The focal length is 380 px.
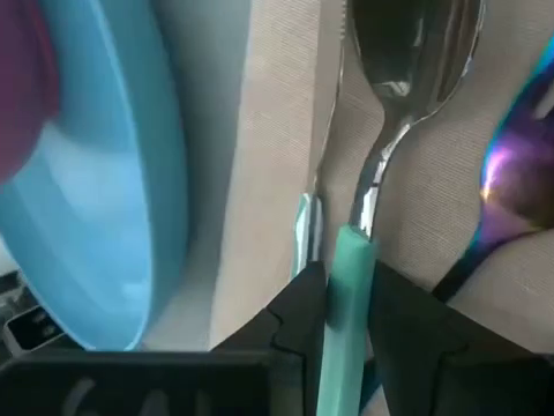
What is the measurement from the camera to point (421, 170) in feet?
0.273

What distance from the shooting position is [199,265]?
0.159m

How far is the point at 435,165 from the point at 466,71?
21 millimetres

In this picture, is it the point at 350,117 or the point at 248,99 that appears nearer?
the point at 350,117

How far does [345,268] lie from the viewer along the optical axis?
90 mm

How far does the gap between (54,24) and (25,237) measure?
148 millimetres

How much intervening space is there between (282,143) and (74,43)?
0.119 m

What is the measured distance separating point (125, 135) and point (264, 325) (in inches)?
4.88

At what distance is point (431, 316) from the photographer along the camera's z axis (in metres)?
0.069

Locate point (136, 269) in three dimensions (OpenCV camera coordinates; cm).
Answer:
(-7.0, 3.1, 19.6)

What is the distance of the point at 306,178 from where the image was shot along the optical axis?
0.104 metres

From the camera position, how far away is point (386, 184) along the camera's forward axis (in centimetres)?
9.0

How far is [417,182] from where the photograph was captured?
84 mm

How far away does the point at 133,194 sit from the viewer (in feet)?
0.569

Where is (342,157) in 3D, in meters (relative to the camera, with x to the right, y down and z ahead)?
(0.017, -0.013, 0.095)

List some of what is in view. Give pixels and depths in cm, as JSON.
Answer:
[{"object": "beige napkin", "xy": [284, 138], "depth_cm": 10.5}, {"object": "iridescent fork", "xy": [549, 150], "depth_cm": 6.3}, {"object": "teal-handled spoon", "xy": [411, 46], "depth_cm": 7.5}]

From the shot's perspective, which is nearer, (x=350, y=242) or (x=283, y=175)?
(x=350, y=242)

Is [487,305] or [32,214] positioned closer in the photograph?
[487,305]
